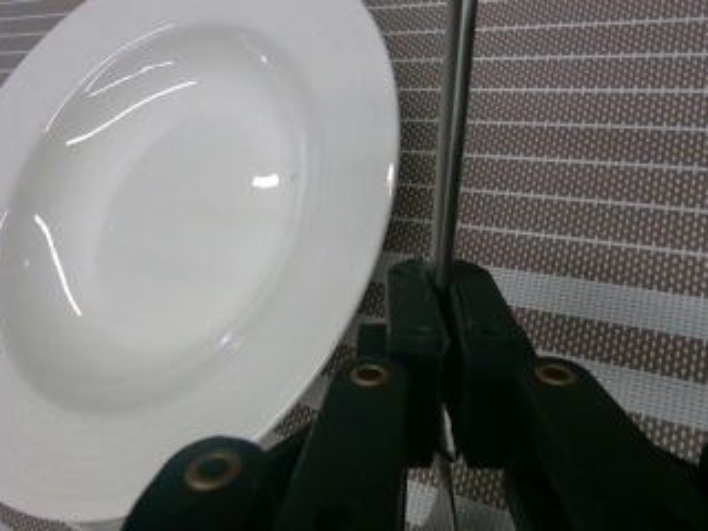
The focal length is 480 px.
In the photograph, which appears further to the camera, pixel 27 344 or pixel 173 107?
pixel 173 107

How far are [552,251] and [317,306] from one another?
2.84 inches

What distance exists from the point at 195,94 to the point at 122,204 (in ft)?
0.188

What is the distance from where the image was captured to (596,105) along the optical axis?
14.8 cm

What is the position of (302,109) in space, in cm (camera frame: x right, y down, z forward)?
(-1.8, -5.5, 17.0)

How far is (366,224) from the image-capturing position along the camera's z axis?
0.131 metres

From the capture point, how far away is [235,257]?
0.598 ft

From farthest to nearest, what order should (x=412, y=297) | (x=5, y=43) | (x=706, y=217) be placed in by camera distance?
1. (x=5, y=43)
2. (x=706, y=217)
3. (x=412, y=297)

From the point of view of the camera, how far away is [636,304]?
0.128 meters

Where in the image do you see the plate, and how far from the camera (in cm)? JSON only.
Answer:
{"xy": [178, 255], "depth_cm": 19.4}

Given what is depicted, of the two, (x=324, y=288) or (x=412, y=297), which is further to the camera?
(x=324, y=288)

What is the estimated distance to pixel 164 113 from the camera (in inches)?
8.55

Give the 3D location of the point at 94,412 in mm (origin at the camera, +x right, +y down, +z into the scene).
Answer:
(-87, 50, 168)

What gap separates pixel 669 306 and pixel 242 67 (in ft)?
0.568

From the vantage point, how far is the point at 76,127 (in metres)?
0.224

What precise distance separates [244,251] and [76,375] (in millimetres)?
77

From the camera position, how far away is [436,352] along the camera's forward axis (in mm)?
76

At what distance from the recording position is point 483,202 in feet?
0.509
